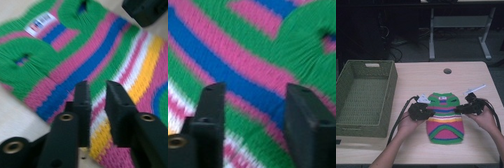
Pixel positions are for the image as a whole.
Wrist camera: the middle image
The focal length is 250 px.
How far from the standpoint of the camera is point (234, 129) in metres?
0.133

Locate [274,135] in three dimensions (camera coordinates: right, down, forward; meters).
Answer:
(0.011, 0.025, 0.122)

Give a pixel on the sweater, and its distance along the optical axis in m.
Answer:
(177, 50), 0.159 m

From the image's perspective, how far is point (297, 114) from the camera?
85 mm

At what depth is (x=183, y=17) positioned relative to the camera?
0.543 feet

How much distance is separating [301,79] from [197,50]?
67mm

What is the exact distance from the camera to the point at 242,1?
0.535ft

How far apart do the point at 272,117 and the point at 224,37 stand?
61 mm

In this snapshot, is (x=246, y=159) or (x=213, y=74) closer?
(x=246, y=159)

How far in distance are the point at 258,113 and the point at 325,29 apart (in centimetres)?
6.2

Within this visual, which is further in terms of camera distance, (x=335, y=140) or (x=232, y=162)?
(x=232, y=162)

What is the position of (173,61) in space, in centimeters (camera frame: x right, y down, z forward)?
(-5.1, -1.5, 15.7)

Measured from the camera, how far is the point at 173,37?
0.534ft

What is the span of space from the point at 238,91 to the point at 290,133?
5.6 centimetres

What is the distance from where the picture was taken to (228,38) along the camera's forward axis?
0.154 metres

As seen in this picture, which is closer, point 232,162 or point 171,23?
point 232,162

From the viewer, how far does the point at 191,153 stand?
6.2cm

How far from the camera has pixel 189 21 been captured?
0.537ft
